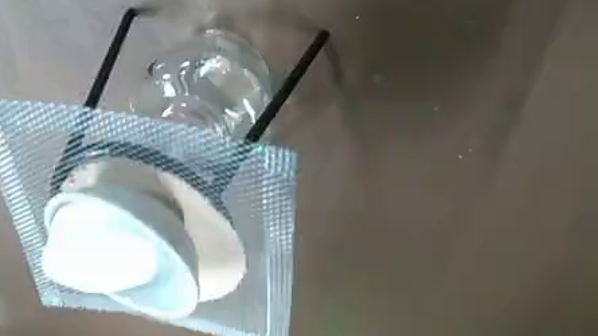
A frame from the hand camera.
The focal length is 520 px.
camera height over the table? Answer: About 0.256 metres
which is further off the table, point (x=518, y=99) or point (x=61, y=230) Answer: Point (x=61, y=230)
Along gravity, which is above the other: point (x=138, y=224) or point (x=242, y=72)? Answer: Point (x=138, y=224)
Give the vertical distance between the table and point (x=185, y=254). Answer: About 0.142 metres
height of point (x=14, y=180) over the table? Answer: About 0.128 metres
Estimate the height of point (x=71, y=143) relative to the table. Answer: About 0.124 metres
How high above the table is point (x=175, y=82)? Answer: About 0.041 metres
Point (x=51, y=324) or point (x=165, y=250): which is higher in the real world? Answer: Point (x=165, y=250)
